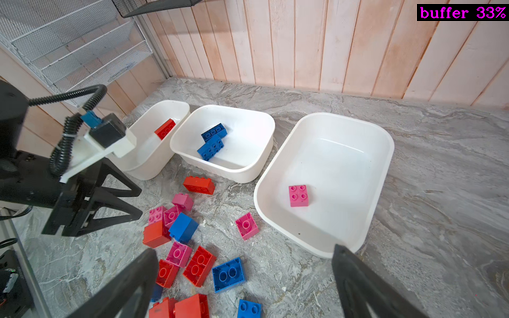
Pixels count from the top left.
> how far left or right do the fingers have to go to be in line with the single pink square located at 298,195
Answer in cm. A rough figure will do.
Best guess: 11 centimeters right.
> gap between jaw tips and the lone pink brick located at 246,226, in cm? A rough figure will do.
Close to 24 centimeters.
